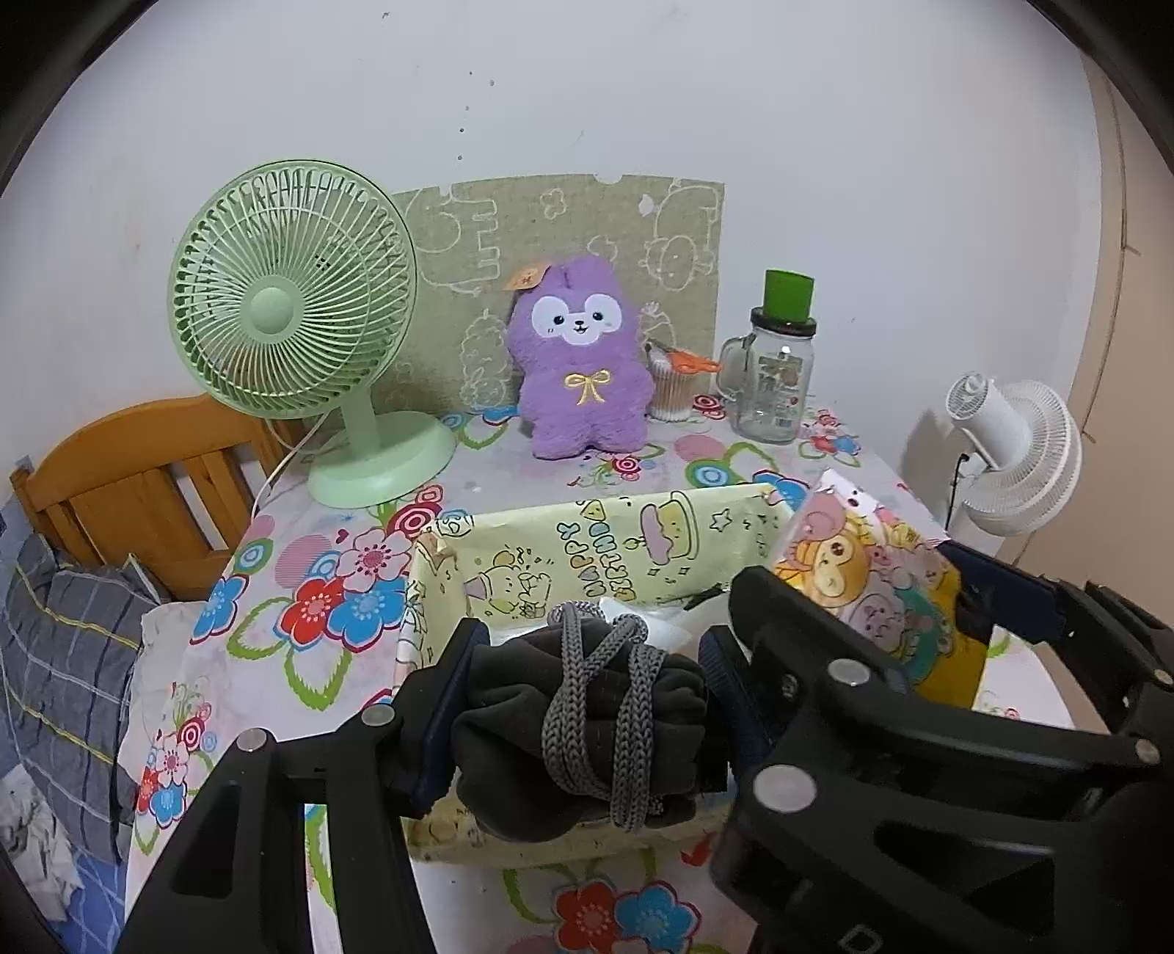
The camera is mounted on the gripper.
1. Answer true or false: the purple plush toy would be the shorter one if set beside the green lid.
false
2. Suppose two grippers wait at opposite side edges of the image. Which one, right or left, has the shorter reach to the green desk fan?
left
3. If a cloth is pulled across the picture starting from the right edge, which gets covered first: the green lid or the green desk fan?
the green lid
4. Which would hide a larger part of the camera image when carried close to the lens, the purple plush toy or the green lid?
the purple plush toy
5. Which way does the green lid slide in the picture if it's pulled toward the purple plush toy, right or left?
left
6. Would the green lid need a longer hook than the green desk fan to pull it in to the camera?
yes
